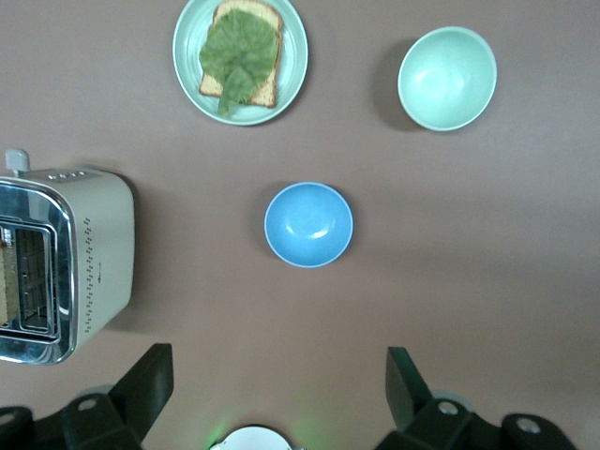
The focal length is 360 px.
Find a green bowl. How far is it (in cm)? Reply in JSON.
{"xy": [448, 72], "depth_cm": 54.0}
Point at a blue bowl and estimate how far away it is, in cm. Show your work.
Position in the image: (309, 224)
Opposite edges: (264, 225), (352, 225)
Apparent size = 352 − 264 = 88 px
Actual size ≈ 13.8 cm
Depth = focal length × actual size ÷ apparent size = 360 × 13.8 ÷ 88 = 56.5 cm
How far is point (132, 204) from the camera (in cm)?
59.6
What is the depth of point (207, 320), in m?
0.662
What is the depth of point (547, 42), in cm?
53.5
